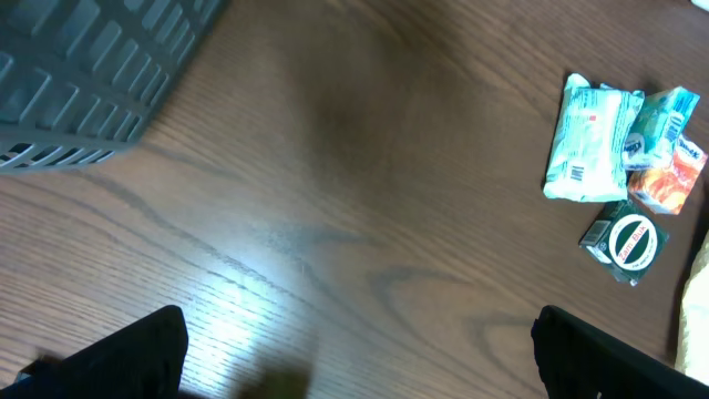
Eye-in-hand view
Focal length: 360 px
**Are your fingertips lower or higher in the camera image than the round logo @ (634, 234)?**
lower

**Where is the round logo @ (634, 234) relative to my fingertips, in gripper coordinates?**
right 27.7 centimeters, down 11.5 centimeters, forward 23.6 centimeters

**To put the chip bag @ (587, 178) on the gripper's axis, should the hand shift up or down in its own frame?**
down

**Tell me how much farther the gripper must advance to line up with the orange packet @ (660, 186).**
about 25.4 centimeters

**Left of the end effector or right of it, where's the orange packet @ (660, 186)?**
right

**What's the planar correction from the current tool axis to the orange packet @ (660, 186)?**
right 30.2 centimeters, down 7.1 centimeters

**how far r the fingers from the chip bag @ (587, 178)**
about 33.8 centimeters

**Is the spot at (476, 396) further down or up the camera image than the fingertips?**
down

